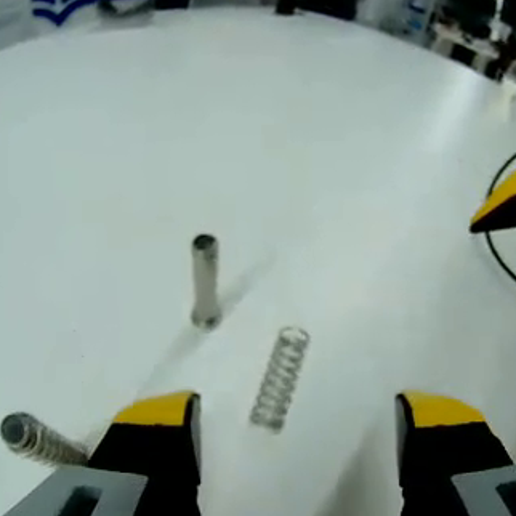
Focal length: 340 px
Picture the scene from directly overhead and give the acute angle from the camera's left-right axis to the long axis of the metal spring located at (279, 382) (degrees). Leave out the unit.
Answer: 70
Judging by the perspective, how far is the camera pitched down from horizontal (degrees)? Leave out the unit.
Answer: 48
